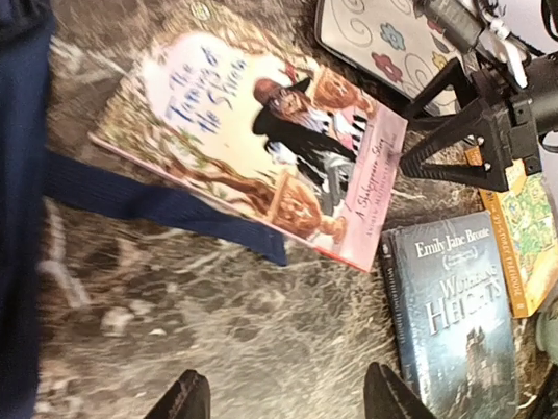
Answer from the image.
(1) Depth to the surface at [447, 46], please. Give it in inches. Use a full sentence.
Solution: The camera sees the surface at [447, 46] at a depth of 15.0 inches.
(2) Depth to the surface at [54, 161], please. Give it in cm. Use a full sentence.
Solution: The distance between the lens and the surface at [54, 161] is 16.4 centimeters.
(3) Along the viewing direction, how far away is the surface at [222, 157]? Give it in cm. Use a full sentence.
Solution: Looking through the camera, the surface at [222, 157] is about 20.8 centimeters away.
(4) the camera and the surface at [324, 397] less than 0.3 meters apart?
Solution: yes
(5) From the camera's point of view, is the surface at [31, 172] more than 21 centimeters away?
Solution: no
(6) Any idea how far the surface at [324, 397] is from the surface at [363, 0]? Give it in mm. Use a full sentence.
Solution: The distance from the surface at [324, 397] to the surface at [363, 0] is 362 millimeters.
